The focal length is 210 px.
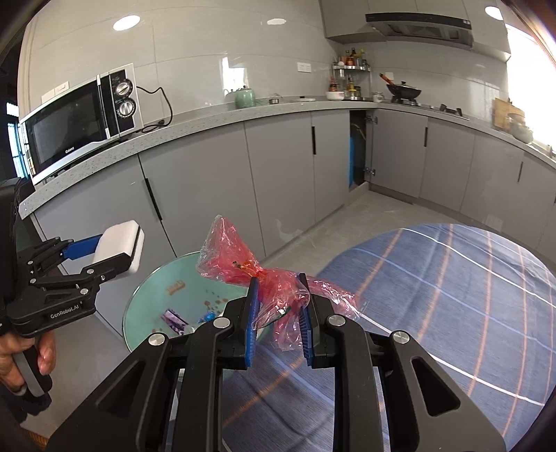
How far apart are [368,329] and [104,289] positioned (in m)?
0.785

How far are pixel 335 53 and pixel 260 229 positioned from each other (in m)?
2.027

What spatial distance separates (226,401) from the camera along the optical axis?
0.454ft

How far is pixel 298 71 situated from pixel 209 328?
1.926 m

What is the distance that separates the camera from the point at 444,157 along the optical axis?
113.4 centimetres

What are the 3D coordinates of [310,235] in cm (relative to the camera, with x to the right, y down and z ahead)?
(22.3, 4.5, 134.0)

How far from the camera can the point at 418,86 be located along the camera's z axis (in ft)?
4.422

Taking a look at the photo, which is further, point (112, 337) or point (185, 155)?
point (112, 337)

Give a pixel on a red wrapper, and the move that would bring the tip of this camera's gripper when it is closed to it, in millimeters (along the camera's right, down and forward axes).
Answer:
(278, 289), offset (1, -4, -19)

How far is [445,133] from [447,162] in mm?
214

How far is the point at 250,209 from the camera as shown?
902 millimetres

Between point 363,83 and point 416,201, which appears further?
point 363,83

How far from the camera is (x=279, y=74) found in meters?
1.338

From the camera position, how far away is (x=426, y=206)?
1426 mm

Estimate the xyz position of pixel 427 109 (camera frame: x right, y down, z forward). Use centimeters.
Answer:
(108.5, -84.0, 106.6)

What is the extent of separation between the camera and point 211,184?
731mm

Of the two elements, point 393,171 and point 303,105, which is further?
point 393,171

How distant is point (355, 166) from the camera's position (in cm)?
170.5
